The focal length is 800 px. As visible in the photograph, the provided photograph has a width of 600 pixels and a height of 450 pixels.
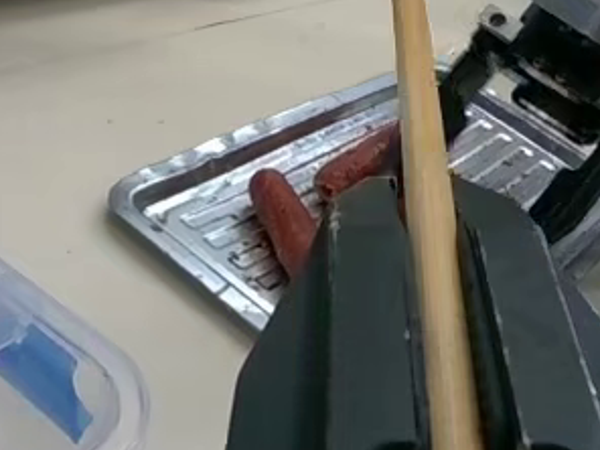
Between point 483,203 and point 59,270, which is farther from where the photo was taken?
point 59,270

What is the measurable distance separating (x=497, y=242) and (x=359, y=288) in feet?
0.050

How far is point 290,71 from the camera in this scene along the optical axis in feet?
1.295

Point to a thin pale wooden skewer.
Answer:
(422, 193)

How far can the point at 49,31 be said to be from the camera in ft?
1.222

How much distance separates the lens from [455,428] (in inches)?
2.52

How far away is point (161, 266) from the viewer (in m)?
0.258

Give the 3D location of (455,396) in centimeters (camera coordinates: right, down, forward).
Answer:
(1.3, 1.4, 6.6)

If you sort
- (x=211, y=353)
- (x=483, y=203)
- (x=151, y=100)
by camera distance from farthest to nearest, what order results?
(x=151, y=100) > (x=211, y=353) > (x=483, y=203)

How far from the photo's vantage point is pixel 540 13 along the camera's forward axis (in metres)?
0.284

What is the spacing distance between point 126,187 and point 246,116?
0.081 m

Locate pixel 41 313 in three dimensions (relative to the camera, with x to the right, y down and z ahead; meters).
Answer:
(-0.053, 0.018, 0.168)

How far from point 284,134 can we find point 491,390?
0.276 m

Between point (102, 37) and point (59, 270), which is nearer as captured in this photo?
point (59, 270)

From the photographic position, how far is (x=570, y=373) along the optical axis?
0.209 ft

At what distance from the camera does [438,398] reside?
0.215 feet

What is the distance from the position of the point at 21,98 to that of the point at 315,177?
121 mm

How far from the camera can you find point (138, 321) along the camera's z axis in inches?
9.36
